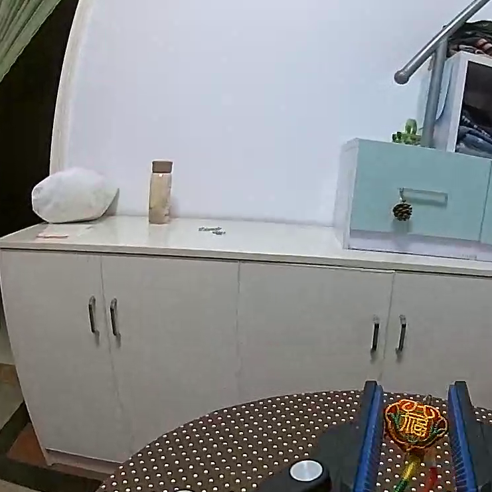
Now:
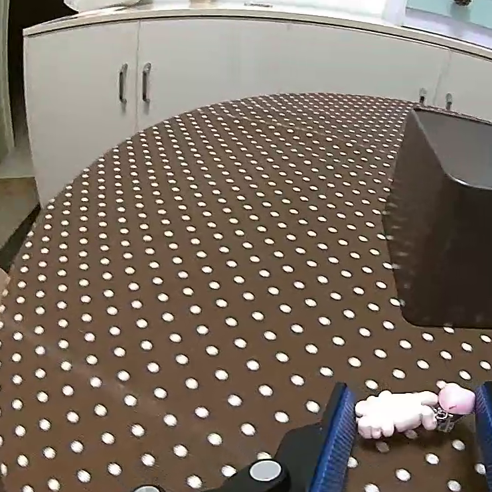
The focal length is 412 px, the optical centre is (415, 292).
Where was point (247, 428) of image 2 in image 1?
out of view
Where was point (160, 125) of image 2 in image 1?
[126, 469]
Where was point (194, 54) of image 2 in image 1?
[155, 293]
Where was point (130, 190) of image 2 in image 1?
out of view
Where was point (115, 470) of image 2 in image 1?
out of view
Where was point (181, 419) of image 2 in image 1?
out of view
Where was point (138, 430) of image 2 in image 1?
out of view
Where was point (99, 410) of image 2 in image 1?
out of view
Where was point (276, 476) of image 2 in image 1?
on the gripper
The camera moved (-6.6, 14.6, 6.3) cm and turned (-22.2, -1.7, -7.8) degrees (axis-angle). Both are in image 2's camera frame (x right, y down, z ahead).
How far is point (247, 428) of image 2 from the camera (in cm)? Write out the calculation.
In image 1: out of view, so can't triangulate
Depth by eye ≈ 11.8 cm
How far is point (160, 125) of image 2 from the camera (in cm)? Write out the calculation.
In image 1: (126, 469)
Lens distortion: too large to triangulate
Depth by eye ≈ 27.3 cm
